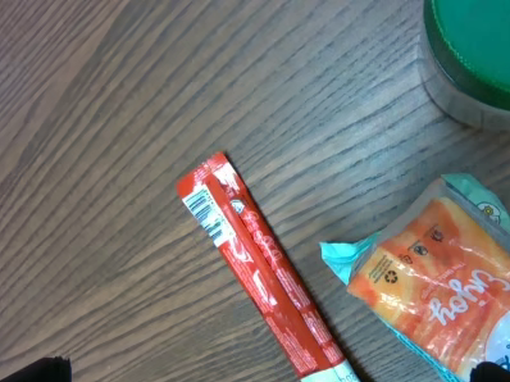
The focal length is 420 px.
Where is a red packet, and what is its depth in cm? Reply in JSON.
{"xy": [213, 191], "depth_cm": 21.9}
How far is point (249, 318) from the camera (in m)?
0.234
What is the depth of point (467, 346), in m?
0.153
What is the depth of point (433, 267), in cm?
14.5
